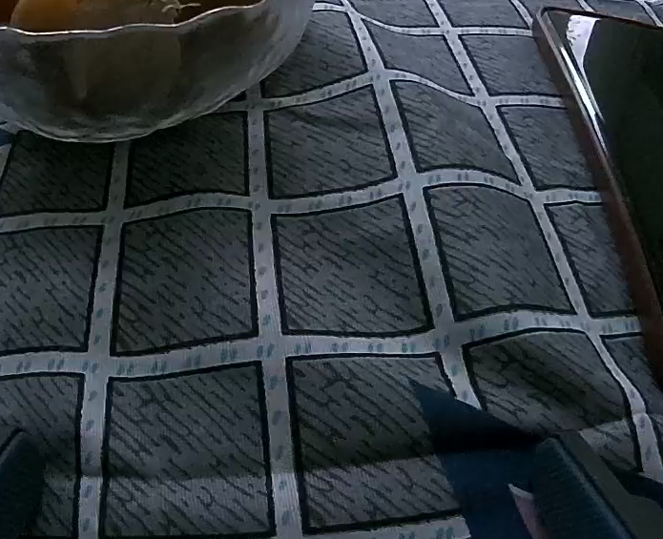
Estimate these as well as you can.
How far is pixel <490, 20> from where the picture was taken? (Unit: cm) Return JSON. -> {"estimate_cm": 21.7}
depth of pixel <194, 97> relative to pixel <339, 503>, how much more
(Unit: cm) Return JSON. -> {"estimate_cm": 3.9}
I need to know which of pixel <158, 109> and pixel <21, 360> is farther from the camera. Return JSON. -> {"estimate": "pixel <158, 109>"}
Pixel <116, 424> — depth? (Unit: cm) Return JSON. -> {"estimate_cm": 11.3}
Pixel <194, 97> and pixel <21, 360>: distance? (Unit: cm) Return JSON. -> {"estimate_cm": 7.9}
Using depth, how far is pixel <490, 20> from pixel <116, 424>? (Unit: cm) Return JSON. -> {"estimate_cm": 20.0}
